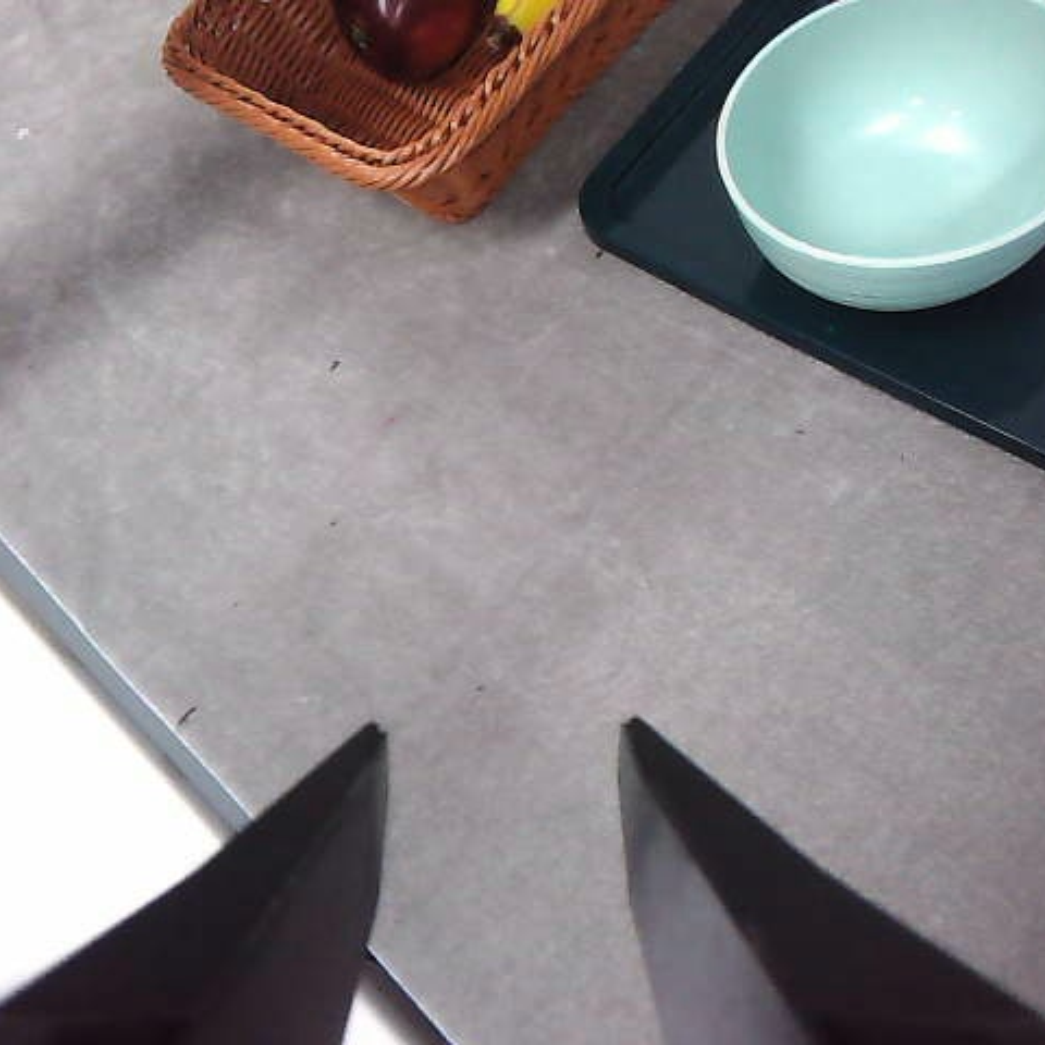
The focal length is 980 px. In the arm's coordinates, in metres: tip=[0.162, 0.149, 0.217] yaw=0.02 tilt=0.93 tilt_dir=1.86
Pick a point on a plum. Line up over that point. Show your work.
Plum: at (412, 33)
Spot straight below the gripper: (728, 941)
Offset right in the picture ≈ -0.091 m
Offset up in the picture ≈ 0.371 m
Picture right, in the arm's axes = (cos(yaw), sin(yaw)) = (cos(0.02), sin(0.02)) = (1.000, 0.020)
Picture up, in the arm's axes = (-sin(yaw), cos(yaw)) = (-0.020, 1.000)
Move = offset right × picture right + offset up × picture up = -0.091 × (1.000, 0.020) + 0.371 × (-0.020, 1.000) = (-0.098, 0.369) m
New position = tip + move = (0.162, 0.149) + (-0.098, 0.369) = (0.064, 0.518) m
Length of the move = √((-0.098)² + 0.369²) = 0.382 m
Lined up to begin with (within 0.02 m)? 0.382 ≥ 0.02, so no
